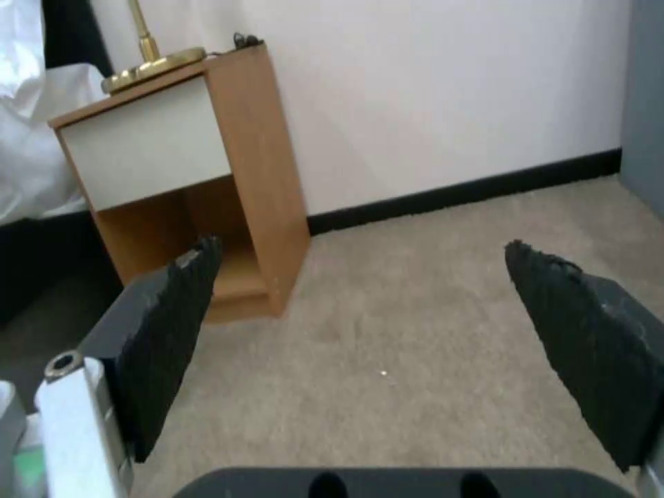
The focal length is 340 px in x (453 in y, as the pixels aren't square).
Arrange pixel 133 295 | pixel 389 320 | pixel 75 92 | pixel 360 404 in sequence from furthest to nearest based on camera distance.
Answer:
pixel 75 92 > pixel 389 320 > pixel 360 404 > pixel 133 295

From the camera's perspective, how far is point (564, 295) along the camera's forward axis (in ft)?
0.30

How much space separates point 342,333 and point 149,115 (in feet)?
1.65

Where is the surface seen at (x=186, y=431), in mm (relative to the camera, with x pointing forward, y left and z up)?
(607, 267, -247)

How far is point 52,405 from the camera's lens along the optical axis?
62 millimetres

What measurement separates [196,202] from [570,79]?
3.407 feet

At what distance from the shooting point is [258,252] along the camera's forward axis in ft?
2.40

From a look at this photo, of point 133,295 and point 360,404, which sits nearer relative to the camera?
point 133,295

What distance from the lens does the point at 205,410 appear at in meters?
0.64

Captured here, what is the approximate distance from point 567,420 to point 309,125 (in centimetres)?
76.4

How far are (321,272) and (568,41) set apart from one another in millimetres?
704

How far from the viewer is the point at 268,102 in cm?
84.4

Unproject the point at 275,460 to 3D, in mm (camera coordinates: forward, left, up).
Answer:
(516, 89, -243)

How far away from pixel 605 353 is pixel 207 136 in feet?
2.22

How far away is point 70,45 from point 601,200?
138.5cm

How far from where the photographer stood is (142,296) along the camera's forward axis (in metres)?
0.09

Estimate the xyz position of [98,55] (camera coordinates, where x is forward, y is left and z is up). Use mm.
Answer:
(958, 676, 420)

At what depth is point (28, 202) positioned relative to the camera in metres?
0.66

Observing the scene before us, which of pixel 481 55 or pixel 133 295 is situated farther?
pixel 481 55

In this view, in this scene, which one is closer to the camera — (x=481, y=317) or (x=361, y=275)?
(x=481, y=317)

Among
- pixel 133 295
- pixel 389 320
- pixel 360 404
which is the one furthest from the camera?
pixel 389 320

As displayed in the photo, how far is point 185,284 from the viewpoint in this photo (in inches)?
3.83

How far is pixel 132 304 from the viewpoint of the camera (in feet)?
0.28
